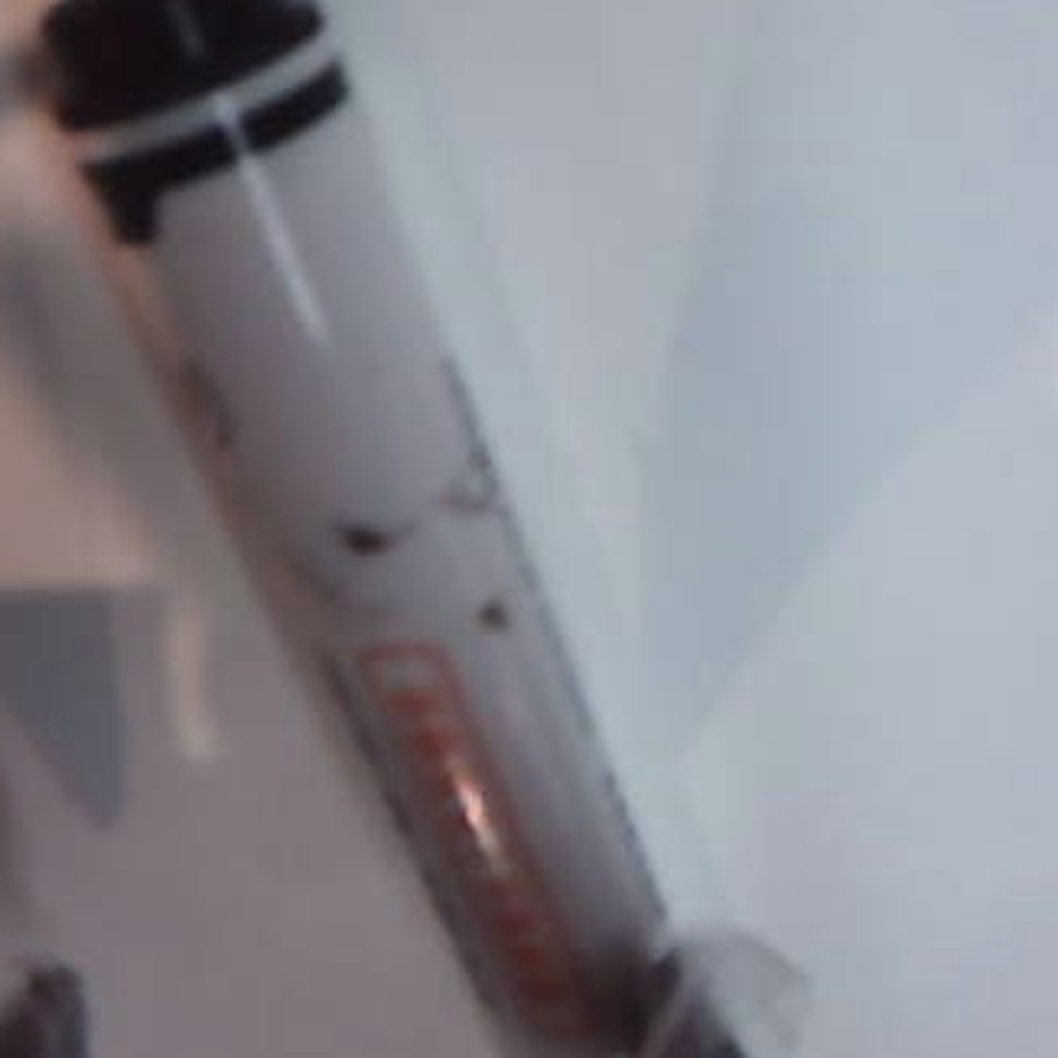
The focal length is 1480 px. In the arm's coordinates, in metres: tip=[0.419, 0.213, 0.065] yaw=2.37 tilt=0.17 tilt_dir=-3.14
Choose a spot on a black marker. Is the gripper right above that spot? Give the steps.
Black marker: at (327, 496)
Where the gripper would land: (368, 769)
Gap right in the image ≈ -0.002 m
Gap up in the image ≈ 0.029 m
Image right, in the arm's axes = (cos(yaw), sin(yaw)) = (cos(2.37), sin(2.37)) = (-0.717, 0.697)
Image up, in the arm's axes = (-sin(yaw), cos(yaw)) = (-0.697, -0.717)
Move = gap right × image right + gap up × image up = -0.002 × (-0.717, 0.697) + 0.029 × (-0.697, -0.717) = (-0.019, -0.022) m
Goal = tip + move = (0.419, 0.213) + (-0.019, -0.022) = (0.400, 0.191) m
Length of the move = √((-0.019)² + (-0.022)²) = 0.029 m
Lined up (within 0.02 m)? 0.029 ≥ 0.02, so no
